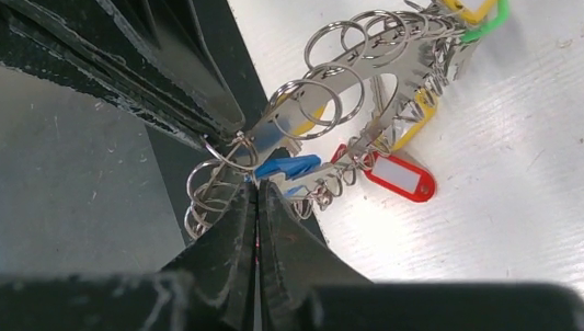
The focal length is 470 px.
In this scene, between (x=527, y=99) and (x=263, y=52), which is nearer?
(x=527, y=99)

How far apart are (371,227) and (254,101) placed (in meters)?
0.131

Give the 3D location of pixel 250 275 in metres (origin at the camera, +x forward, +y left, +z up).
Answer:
(0.079, 0.007, -0.018)

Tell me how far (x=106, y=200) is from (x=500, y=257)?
349 mm

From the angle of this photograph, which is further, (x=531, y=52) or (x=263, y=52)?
(x=263, y=52)

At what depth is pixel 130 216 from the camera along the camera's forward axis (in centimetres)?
44.3

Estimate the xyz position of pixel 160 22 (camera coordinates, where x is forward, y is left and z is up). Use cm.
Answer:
(13.6, 3.9, 4.3)

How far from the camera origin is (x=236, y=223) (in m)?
0.107

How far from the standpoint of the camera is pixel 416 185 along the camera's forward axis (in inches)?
12.25

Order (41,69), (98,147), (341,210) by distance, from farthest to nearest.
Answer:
(98,147), (341,210), (41,69)

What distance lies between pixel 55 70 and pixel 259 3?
27.3 cm

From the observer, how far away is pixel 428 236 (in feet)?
1.027

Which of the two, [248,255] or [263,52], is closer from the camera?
[248,255]

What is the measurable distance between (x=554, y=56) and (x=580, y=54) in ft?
0.040

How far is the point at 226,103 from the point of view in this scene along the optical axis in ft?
0.475

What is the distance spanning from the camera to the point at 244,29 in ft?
1.221

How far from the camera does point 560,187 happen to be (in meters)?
0.277

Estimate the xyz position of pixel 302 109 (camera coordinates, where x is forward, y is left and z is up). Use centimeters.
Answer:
(15.3, -0.3, 1.8)

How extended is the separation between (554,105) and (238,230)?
0.796 feet

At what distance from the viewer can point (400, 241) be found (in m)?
0.322

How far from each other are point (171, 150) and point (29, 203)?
22.6 centimetres

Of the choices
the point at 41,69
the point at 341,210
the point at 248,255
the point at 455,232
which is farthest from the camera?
the point at 341,210

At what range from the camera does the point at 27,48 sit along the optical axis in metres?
0.109
